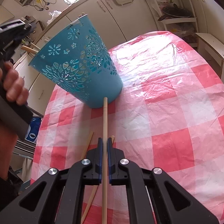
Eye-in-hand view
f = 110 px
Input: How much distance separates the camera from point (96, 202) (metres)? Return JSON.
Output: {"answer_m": 0.121}
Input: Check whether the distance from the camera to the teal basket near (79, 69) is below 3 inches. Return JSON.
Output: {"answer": false}
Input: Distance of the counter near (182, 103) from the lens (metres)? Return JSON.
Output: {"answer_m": 0.140}
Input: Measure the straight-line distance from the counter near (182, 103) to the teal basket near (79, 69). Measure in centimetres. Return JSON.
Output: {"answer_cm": 16.3}
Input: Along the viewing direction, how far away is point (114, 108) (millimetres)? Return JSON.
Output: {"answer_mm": 201}
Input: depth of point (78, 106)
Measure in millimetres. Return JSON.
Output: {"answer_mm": 256}
